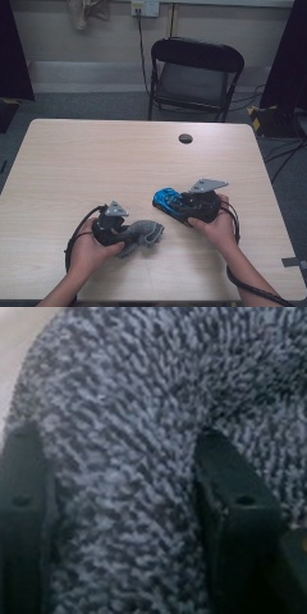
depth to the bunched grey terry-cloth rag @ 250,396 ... 3.6 inches
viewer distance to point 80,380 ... 3.0 inches
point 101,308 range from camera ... 3.1 inches
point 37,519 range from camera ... 2.4 inches
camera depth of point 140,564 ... 2.6 inches
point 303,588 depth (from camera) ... 2.3 inches
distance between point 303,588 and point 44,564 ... 1.2 inches
